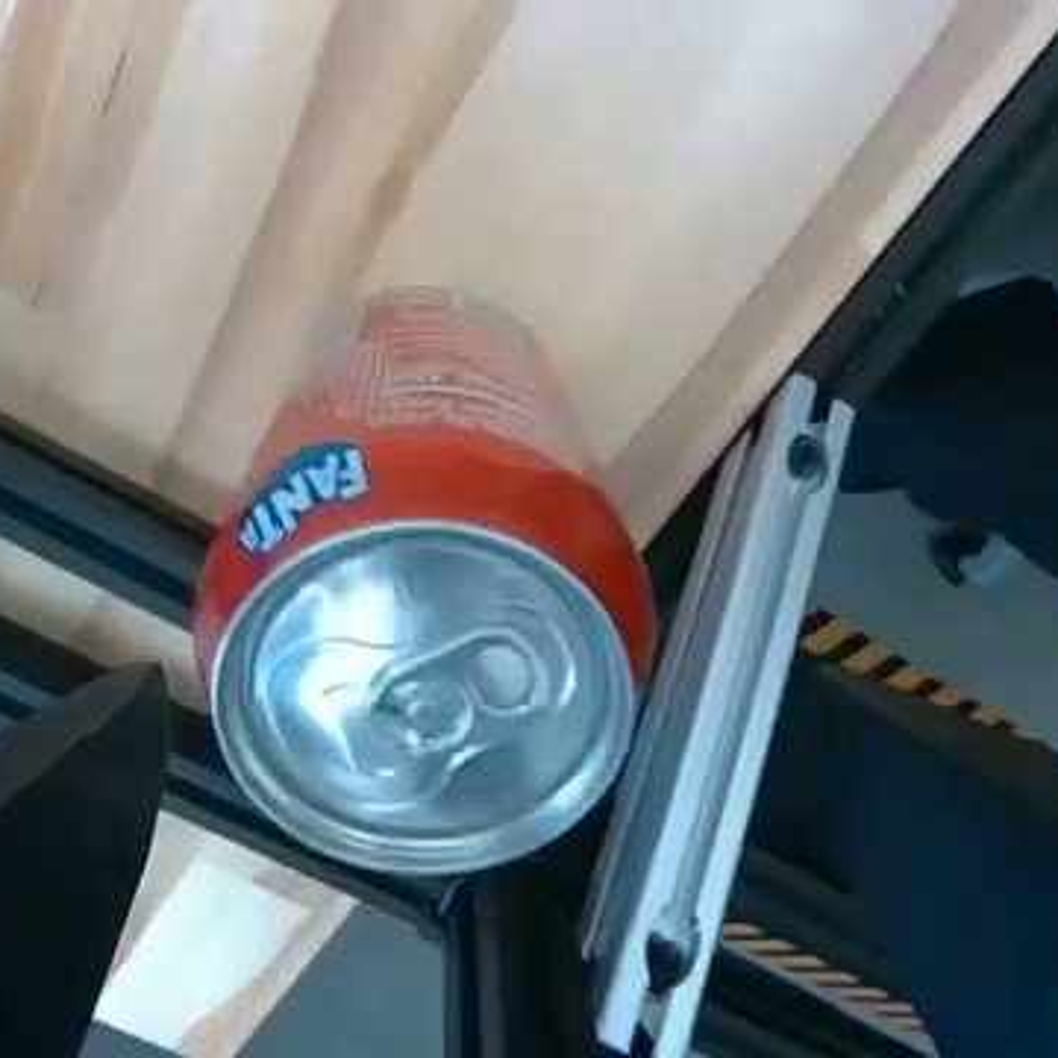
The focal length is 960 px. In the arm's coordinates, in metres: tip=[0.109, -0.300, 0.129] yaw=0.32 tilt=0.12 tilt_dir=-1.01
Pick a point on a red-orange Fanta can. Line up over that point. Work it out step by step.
Red-orange Fanta can: pixel (424, 627)
Going straight down, the gripper lands at: (478, 637)
Error right in the picture ~ -0.007 m
Error up in the picture ~ 0.001 m
Picture right, in the arm's axes = (cos(yaw), sin(yaw)) = (cos(0.32), sin(0.32)) = (0.949, 0.315)
Picture up, in the arm's axes = (-sin(yaw), cos(yaw)) = (-0.315, 0.949)
Move = error right * picture right + error up * picture up = -0.007 * (0.949, 0.315) + 0.001 * (-0.315, 0.949) = (-0.007, -0.001) m
New position = tip + move = (0.109, -0.300) + (-0.007, -0.001) = (0.102, -0.301) m
Distance to move = sqrt((-0.007)**2 + (-0.001)**2) = 0.007 m
Lined up to begin with (within 0.02 m)? 0.007 < 0.02, so yes
